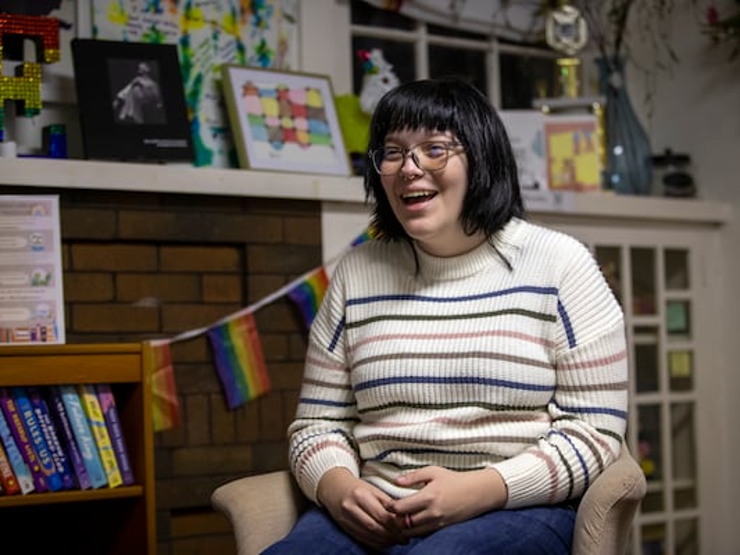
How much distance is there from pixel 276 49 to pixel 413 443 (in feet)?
5.06

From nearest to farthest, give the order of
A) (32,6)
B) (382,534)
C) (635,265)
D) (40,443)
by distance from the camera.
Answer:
1. (382,534)
2. (40,443)
3. (32,6)
4. (635,265)

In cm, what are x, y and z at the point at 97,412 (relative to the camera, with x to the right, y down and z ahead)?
(-55, 28, 221)

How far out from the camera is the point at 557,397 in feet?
5.70

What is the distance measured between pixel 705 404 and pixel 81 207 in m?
2.07

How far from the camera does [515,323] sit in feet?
5.70

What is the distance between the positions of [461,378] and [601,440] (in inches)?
9.4

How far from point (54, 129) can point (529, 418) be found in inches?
54.3

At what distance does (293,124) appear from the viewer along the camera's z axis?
2.83 metres

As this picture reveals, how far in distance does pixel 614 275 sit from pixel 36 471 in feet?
6.17

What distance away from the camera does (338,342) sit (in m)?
1.89

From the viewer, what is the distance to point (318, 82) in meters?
2.94

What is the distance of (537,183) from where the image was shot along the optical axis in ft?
10.3

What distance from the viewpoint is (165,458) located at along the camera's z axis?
2.61m

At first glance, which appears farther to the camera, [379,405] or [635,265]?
[635,265]

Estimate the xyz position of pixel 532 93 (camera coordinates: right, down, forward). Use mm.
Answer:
(528, -598, 3509)

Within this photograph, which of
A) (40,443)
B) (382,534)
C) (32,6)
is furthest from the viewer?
(32,6)

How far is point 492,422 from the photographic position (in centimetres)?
173

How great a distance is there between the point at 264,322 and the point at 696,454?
1538 mm

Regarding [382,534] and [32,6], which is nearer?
[382,534]

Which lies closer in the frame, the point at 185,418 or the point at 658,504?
the point at 185,418

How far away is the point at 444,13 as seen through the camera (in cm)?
330

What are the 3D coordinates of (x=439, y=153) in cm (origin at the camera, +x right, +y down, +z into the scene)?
(11, -20, 177)
